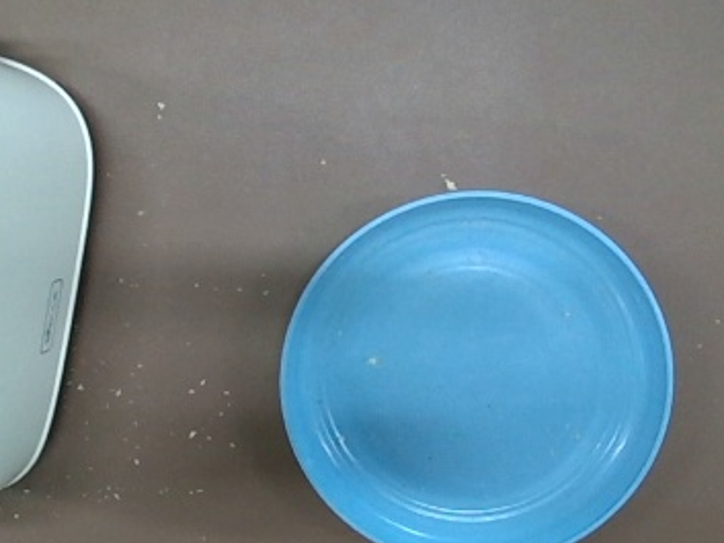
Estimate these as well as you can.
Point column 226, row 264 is 0 inches above the table.
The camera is 17 inches above the table.
